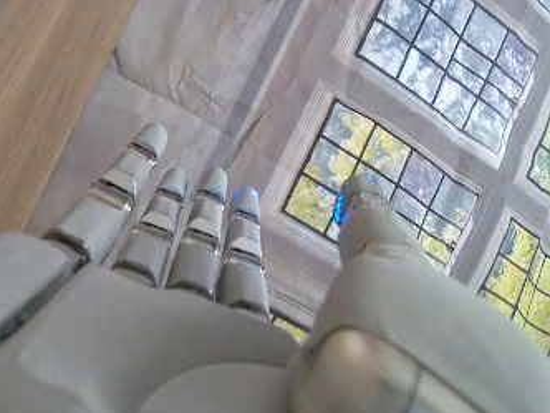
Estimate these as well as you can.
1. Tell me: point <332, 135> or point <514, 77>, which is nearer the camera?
point <332, 135>
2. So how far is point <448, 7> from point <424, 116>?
153 mm
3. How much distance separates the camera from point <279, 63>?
510 mm
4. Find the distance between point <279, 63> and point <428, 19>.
233 mm
